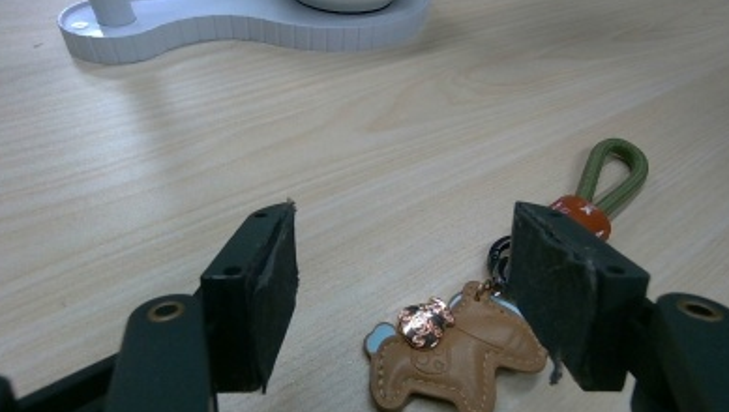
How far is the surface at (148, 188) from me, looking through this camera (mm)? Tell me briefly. Close to 166 millimeters.
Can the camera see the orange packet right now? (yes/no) No.
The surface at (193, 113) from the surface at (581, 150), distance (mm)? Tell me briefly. Close to 201 millimeters.
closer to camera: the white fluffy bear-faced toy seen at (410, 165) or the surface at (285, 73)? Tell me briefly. I can't tell, because I don't see any white fluffy bear-faced toy.
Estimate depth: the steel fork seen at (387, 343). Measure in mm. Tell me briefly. I can't answer that: there isn't a steel fork in the photo.
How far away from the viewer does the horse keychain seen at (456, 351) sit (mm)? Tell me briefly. I'd estimate 126 millimeters.
